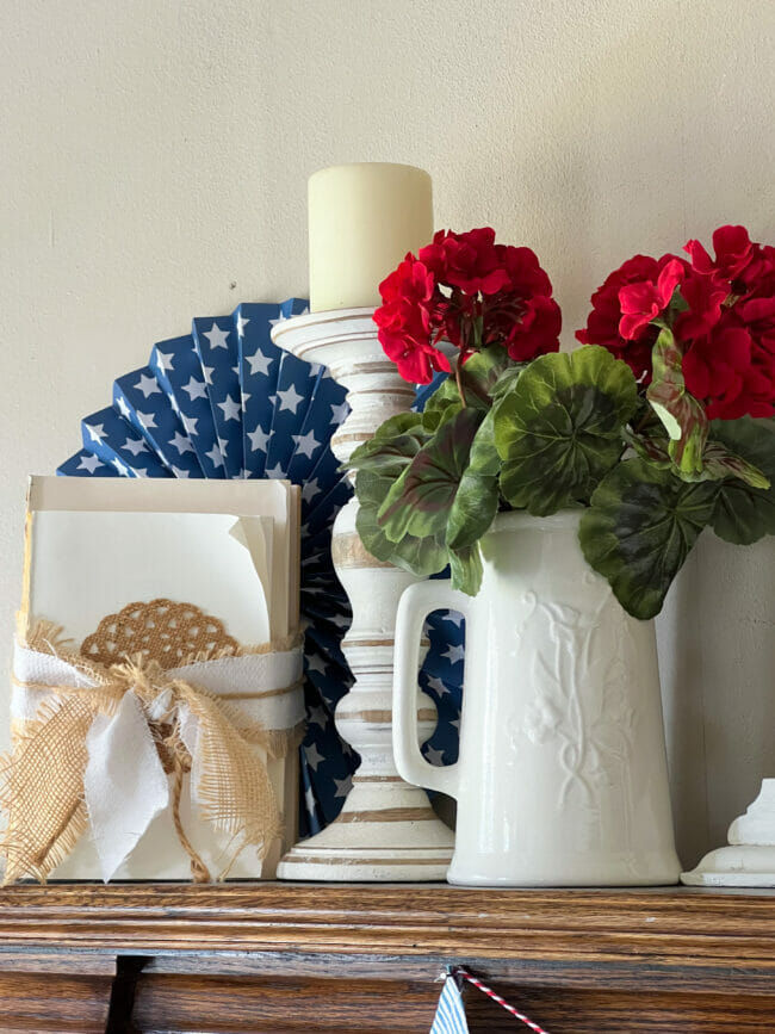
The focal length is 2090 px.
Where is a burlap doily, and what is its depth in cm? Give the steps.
Location: (159, 635)
Edges: (84, 639), (235, 639)
Apparent size = 235 − 84 = 151 px
True size ≈ 9.2 cm
Depth = focal length × true size / apparent size = 2090 × 9.2 / 151 = 127.3 cm
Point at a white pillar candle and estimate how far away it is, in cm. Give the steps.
Location: (364, 229)
Edges: (316, 311), (400, 165)
Apparent size = √((400 − 316)² + (311 − 165)²) = 168 px
True size ≈ 10.4 cm
Depth = focal length × true size / apparent size = 2090 × 10.4 / 168 = 129.4 cm
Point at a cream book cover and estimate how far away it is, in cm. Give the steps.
Location: (194, 574)
Edges: (152, 481), (209, 871)
Apparent size = √((209 − 152)² + (871 − 481)²) = 394 px
True size ≈ 24.0 cm
Depth = focal length × true size / apparent size = 2090 × 24.0 / 394 = 127.3 cm
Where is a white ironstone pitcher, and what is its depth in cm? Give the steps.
Location: (544, 718)
Edges: (501, 514), (580, 883)
Apparent size = √((580 − 501)² + (883 − 514)²) = 377 px
True size ≈ 20.4 cm
Depth = focal length × true size / apparent size = 2090 × 20.4 / 377 = 113.1 cm
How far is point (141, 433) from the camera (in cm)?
143.7
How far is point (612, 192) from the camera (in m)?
1.327
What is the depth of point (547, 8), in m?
1.377
